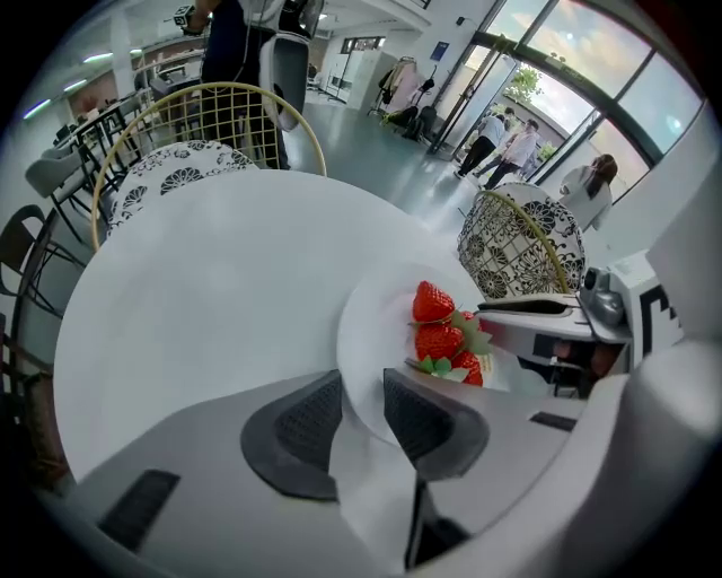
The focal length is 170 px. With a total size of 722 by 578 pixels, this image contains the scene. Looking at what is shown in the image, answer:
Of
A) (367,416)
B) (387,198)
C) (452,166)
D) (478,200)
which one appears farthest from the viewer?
(452,166)

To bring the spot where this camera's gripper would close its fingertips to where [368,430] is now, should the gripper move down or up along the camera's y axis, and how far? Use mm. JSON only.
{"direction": "down", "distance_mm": 43}

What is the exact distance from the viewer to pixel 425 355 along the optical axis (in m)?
0.125

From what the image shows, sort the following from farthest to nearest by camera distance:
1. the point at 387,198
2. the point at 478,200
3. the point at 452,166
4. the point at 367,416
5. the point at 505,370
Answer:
the point at 452,166 → the point at 387,198 → the point at 478,200 → the point at 505,370 → the point at 367,416

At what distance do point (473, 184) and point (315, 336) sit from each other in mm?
3484

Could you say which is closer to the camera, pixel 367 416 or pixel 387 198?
pixel 367 416

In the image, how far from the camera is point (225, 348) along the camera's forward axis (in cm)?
9.0

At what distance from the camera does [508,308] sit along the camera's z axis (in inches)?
5.68

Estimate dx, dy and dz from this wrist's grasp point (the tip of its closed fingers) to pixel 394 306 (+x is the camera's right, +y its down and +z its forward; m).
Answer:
(0.018, -0.038, 0.032)

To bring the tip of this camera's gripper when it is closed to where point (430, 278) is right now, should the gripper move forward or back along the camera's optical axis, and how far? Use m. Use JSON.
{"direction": "forward", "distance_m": 0.054}

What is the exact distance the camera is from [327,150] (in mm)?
1547

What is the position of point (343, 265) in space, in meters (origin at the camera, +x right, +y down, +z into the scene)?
(-0.017, -0.019, 0.144)

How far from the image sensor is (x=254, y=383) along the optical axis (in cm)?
8.8

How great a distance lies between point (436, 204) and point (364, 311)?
6.220 feet

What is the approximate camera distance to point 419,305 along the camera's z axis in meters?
0.129

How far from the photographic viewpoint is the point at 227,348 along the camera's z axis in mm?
90

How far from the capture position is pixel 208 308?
0.095 meters

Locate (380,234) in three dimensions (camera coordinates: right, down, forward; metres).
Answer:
(0.018, -0.056, 0.174)

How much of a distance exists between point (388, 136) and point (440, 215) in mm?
2031

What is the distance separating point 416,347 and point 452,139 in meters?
3.542

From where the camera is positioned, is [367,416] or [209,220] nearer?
[367,416]

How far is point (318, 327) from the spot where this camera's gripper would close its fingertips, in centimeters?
4.7

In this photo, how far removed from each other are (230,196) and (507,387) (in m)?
0.361

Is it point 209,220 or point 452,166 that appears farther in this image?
point 452,166

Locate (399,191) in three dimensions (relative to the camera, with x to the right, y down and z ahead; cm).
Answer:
(36.0, -94.6, 152.6)

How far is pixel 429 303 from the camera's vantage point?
0.402 feet

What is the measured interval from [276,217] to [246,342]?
0.369 ft
